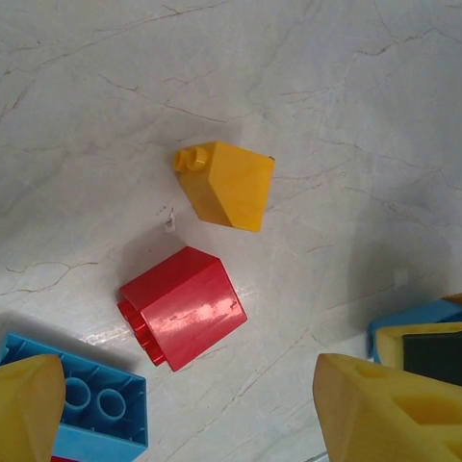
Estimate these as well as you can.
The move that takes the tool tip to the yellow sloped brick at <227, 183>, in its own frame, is 1.6 cm right, 2.4 cm up and 7.4 cm forward.
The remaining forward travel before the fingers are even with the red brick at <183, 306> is 5.2 cm.
